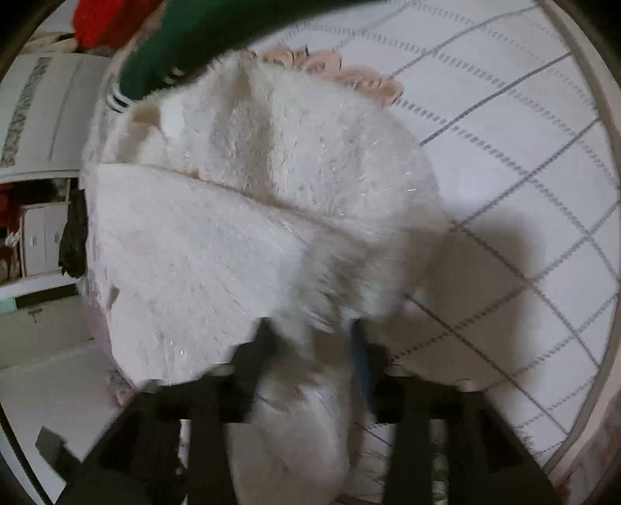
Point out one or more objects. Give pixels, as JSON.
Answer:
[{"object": "white garment", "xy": [241, 218]}]

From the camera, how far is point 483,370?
0.165 meters

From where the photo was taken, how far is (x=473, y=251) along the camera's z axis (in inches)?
6.50

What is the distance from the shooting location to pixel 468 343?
171mm

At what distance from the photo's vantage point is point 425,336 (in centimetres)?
18.6

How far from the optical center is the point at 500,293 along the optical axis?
6.13 inches

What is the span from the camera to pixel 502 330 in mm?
156

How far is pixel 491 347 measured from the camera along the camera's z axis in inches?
6.35

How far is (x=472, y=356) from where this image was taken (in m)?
0.169
